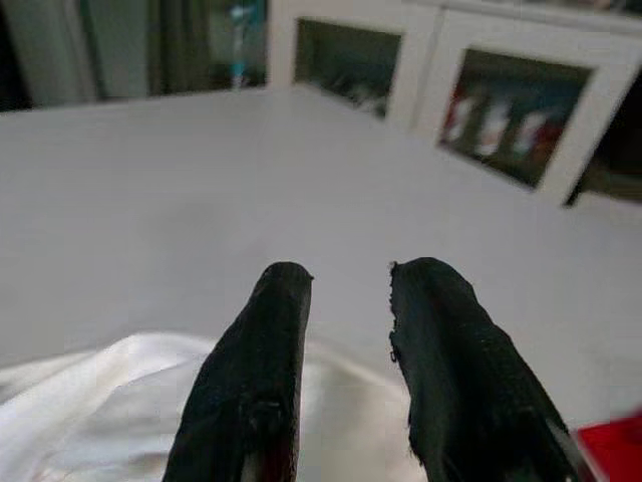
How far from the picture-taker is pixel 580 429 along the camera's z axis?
0.845ft

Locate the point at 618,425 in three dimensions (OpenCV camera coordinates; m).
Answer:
(0.184, 0.118, 0.252)

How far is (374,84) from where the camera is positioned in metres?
0.992

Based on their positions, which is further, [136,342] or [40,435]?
[136,342]

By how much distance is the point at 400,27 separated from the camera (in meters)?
0.907

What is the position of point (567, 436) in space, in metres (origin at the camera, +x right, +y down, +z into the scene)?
(0.038, 0.031, 0.062)

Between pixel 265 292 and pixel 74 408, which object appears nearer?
pixel 265 292

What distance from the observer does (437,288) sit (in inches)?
3.20

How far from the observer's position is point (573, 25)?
82.5cm

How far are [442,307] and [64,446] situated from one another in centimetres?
23.1

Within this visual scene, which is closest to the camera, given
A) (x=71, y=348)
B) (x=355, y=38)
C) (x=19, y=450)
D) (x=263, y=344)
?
(x=263, y=344)

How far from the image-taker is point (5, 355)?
24.9cm

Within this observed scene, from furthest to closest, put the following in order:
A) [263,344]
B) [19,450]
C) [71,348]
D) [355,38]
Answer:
[355,38] → [71,348] → [19,450] → [263,344]

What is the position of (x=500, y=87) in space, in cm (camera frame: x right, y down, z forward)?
(42.0, -34.8, 95.2)

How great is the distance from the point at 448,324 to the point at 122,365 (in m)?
0.244

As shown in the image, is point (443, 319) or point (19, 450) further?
point (19, 450)

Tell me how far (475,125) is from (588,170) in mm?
284

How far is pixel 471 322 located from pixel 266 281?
4.2cm

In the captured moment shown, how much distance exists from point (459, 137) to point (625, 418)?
86.9 centimetres

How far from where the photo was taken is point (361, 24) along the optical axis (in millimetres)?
929

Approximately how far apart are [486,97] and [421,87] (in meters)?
0.162

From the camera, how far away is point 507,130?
0.993 metres

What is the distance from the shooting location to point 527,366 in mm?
65
